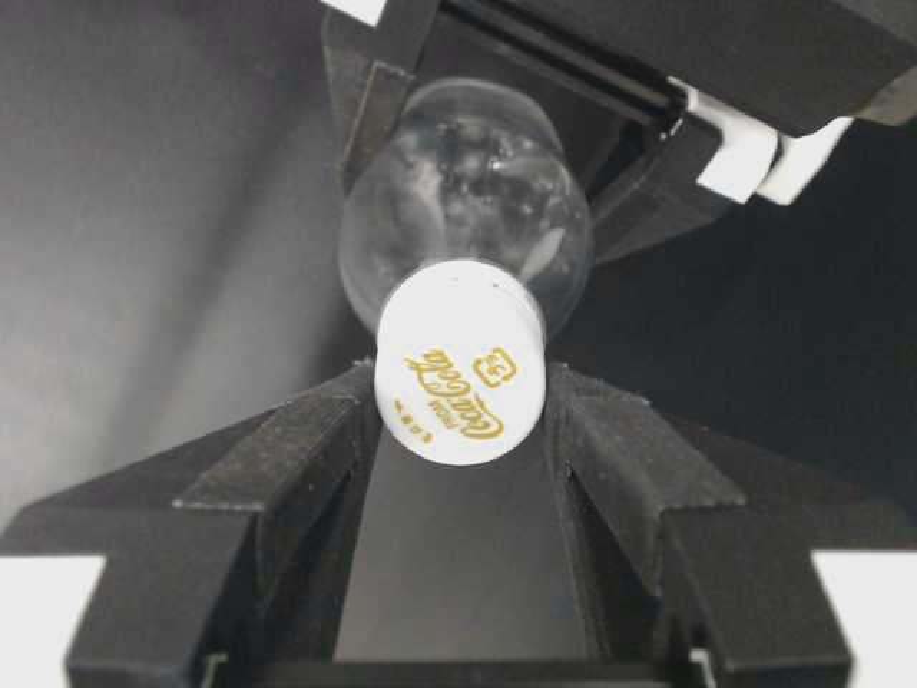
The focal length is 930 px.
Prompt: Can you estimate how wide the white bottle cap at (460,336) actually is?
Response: 28 mm

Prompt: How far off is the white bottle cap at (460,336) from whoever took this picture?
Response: 152 mm

